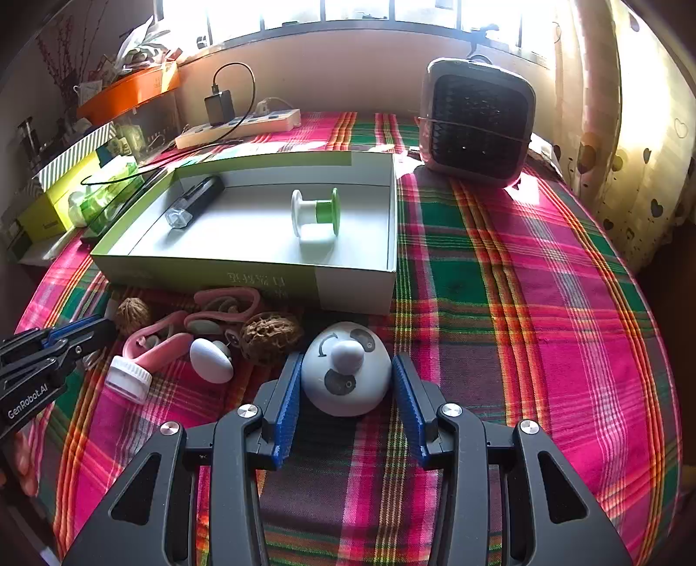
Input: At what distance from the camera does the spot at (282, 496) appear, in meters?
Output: 0.089m
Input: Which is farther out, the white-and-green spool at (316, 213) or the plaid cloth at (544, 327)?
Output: the white-and-green spool
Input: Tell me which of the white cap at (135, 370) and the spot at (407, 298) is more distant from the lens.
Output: the spot at (407, 298)
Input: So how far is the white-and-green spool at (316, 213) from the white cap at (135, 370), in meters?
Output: 0.153m
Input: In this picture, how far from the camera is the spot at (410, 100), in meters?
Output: 0.438m
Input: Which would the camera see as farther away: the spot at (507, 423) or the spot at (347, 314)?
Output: the spot at (347, 314)
